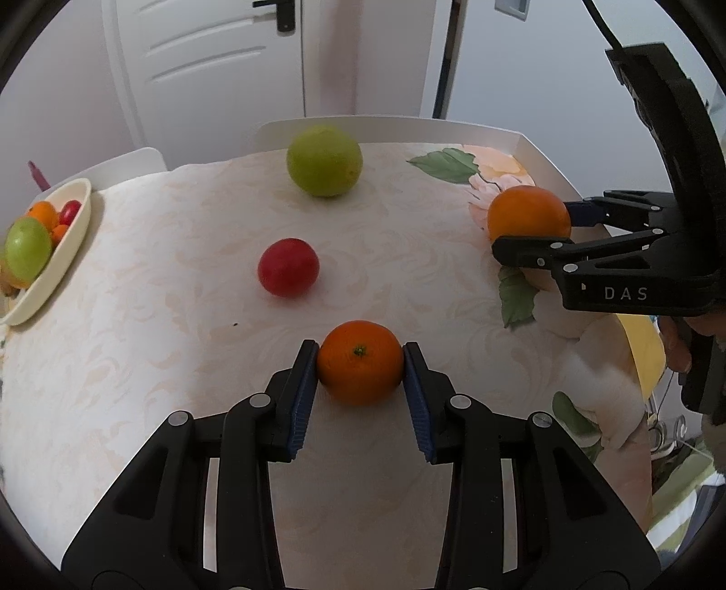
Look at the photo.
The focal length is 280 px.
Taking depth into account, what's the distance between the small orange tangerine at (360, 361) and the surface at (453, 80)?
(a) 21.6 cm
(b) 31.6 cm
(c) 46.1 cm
(b)
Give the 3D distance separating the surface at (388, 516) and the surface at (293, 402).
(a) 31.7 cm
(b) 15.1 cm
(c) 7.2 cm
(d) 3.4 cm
(c)
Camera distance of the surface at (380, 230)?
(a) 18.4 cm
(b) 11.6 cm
(a)
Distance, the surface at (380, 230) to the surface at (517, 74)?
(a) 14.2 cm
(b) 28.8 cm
(b)
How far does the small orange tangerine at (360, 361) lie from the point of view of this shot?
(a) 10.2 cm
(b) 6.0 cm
(a)
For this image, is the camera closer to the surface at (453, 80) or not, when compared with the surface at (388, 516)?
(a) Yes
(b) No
(b)
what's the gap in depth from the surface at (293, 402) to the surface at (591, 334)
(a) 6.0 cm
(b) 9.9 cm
(a)
